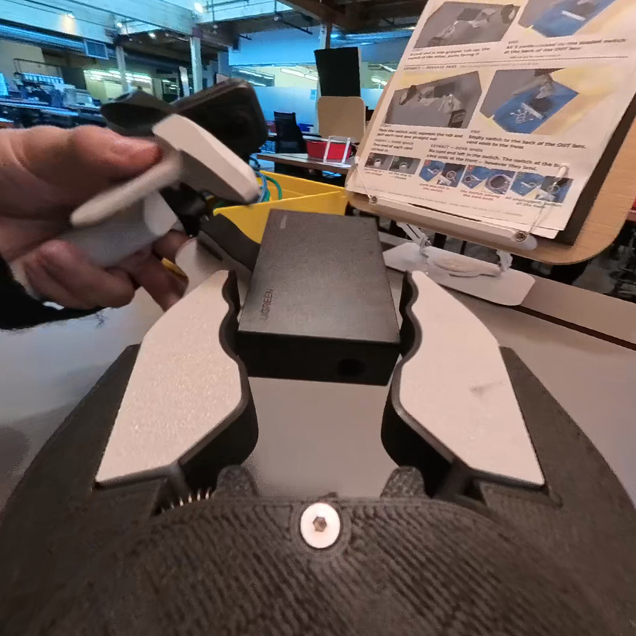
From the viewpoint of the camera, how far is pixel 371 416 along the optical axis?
10.04 inches

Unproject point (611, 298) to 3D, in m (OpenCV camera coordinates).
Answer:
(0.440, -0.032, 0.498)

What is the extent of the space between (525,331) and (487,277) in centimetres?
15.4

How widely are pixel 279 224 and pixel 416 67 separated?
1.558 ft

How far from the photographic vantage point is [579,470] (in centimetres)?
6.4

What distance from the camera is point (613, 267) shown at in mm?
2691

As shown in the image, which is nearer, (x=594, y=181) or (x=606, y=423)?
(x=606, y=423)

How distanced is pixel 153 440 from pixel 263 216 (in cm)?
35.7

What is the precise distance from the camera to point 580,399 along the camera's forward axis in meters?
0.292

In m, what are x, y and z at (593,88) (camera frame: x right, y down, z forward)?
(0.299, -0.252, 0.342)

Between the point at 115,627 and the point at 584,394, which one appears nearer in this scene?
the point at 115,627

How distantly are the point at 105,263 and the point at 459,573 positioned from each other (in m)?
0.196

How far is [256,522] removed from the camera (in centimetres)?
5.3

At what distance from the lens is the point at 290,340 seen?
0.346 ft

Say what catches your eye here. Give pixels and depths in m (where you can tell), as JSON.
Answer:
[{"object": "yellow bin", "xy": [301, 197]}, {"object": "grey table", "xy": [9, 369], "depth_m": 0.261}, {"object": "black switch", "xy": [318, 283], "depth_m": 0.122}]

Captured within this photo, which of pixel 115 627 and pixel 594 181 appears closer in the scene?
pixel 115 627

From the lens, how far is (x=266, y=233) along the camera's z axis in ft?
0.458

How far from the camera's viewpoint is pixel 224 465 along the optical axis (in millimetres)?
73
